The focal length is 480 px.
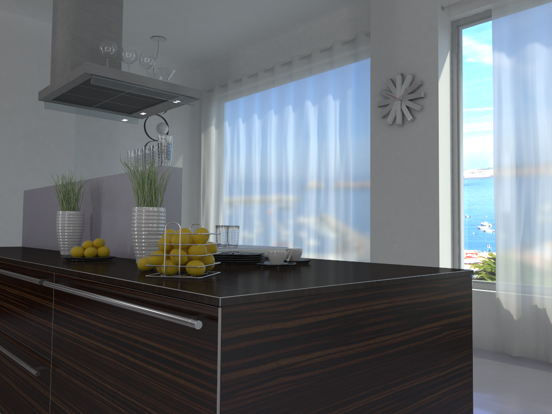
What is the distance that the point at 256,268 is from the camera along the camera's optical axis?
1.89 m

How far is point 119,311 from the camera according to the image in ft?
4.75

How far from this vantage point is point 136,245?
80.5 inches

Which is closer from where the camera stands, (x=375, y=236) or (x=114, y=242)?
(x=114, y=242)

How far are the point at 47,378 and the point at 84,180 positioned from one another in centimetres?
134

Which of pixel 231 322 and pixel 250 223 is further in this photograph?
pixel 250 223

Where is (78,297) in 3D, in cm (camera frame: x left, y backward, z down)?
(70, -169, 32)

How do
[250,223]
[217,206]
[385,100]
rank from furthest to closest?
[217,206], [250,223], [385,100]

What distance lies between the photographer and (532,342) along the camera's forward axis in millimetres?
3779

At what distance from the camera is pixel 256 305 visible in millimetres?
1162

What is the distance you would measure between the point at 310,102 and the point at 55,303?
4.30m

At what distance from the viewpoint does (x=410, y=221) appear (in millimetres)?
4503

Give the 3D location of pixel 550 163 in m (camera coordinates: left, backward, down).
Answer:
(-2.13, -3.70, -0.34)

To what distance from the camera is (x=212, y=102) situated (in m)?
7.12

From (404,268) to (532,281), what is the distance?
237 cm

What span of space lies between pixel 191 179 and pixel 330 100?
2.82 m

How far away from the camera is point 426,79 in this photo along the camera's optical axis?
4.44 metres

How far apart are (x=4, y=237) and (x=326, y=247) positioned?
132 inches

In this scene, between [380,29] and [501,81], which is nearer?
[501,81]

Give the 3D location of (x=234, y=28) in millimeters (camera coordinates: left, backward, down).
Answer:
(518, -5933, -2218)

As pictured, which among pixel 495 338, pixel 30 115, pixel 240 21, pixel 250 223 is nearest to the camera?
pixel 495 338

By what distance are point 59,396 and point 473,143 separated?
3899 millimetres

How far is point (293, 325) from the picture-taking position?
1.25 metres
